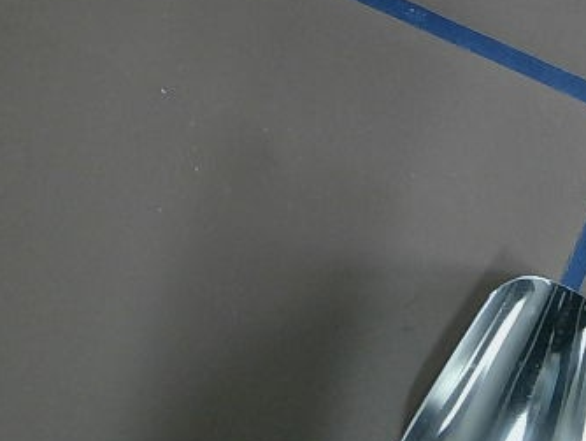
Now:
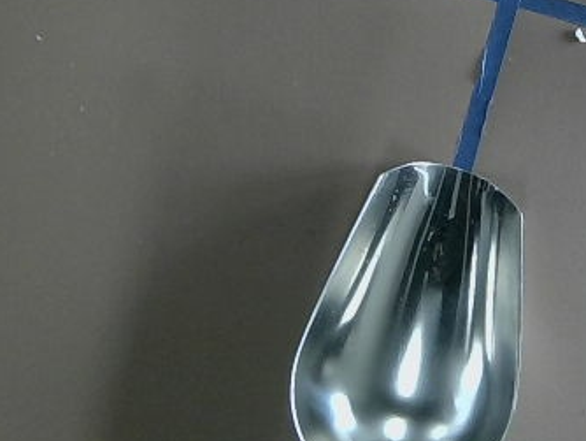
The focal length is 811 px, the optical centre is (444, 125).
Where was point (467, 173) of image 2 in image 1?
[576, 293]
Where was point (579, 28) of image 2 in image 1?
out of view
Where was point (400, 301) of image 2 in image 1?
[497, 418]
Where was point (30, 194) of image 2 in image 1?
[133, 248]
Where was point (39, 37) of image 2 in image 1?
[164, 91]
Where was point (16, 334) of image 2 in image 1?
[99, 388]
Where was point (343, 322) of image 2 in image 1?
[439, 431]
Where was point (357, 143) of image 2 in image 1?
[467, 245]
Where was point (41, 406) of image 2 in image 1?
out of view
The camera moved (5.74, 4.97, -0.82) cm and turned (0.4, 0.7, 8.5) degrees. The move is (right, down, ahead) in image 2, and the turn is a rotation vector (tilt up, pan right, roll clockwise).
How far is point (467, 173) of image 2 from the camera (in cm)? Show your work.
Same point in image 1: (576, 293)
Lens distortion: small
Without the rotation = (576, 293) rotated by (-0.4, -0.7, -8.5) degrees = (590, 278)
Parallax in x = 590 − 467 = 123 px
Pixels from centre = 590 − 444 = 146 px
Depth = (focal length × move right − pixels from centre × move ahead) / parallax = (811 × 5.74 − 146 × (-0.82)) / 123 = (4655.14 − (-119.72)) / 123 = 4774.86 / 123 = 38.8 cm
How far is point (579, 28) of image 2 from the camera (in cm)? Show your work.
Same point in image 1: out of view, so can't triangulate
Depth ≈ 40.2 cm
